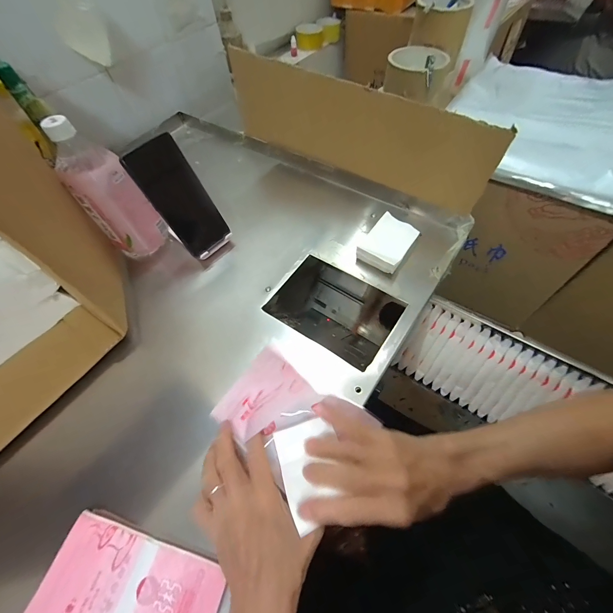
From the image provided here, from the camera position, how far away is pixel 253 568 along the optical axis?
234 mm

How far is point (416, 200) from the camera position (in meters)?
0.476

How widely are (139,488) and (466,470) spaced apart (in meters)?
0.620

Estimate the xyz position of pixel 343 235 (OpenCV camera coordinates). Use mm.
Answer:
(64, -125, 499)

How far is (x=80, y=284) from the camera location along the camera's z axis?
1.040ft

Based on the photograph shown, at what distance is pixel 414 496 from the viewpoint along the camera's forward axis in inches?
9.43

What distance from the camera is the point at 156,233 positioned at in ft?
1.578

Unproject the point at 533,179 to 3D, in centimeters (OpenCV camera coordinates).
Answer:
(35.3, -19.8, 44.4)

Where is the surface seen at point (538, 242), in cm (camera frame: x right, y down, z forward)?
(41.6, -11.5, 51.3)

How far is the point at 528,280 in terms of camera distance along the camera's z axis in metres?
0.585

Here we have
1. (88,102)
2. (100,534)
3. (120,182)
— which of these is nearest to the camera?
(100,534)

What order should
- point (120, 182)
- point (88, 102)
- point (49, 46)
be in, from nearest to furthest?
point (120, 182) < point (49, 46) < point (88, 102)

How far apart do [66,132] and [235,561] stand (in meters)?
0.511

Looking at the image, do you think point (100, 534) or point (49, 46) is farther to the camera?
point (49, 46)

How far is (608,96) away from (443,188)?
0.376 meters

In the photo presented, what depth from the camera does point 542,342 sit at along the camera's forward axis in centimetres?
66.6

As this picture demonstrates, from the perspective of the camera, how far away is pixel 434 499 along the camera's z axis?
10.16 inches

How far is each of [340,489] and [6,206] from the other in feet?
1.248

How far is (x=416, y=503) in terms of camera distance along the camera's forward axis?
238 mm

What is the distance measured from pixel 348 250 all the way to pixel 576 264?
409 mm

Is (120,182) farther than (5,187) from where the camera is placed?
Yes

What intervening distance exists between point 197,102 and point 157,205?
47.5 centimetres

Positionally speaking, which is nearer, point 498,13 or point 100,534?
point 100,534
